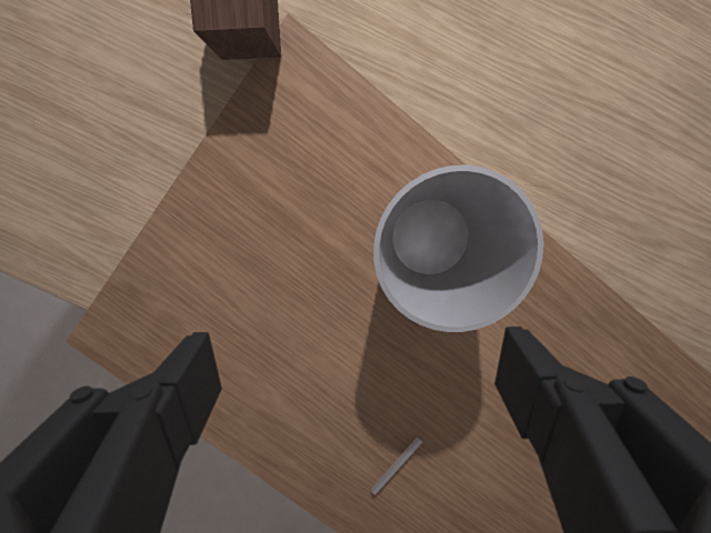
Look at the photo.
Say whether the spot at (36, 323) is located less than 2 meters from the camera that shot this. Yes
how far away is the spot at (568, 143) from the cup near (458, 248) About 0.11 meters
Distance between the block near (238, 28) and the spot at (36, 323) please About 1.49 meters
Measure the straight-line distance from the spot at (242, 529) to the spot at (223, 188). About 1.55 meters
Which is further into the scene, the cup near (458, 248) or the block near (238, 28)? The cup
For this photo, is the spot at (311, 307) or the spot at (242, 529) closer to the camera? The spot at (311, 307)
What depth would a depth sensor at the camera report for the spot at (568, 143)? About 0.26 meters
